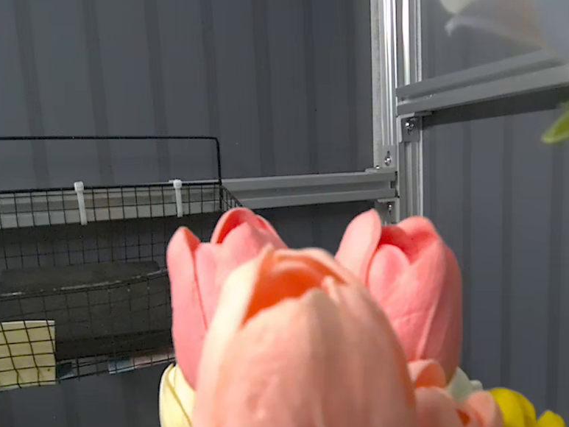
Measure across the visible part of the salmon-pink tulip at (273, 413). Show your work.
Physical size ≈ 3.4 cm
Opposite edges: (196, 410), (415, 420)
Size in the image = sqrt((415 - 196)^2 + (420 - 410)^2) = 219 px
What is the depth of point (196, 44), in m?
0.513
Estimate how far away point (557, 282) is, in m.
0.448
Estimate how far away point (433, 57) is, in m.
0.562
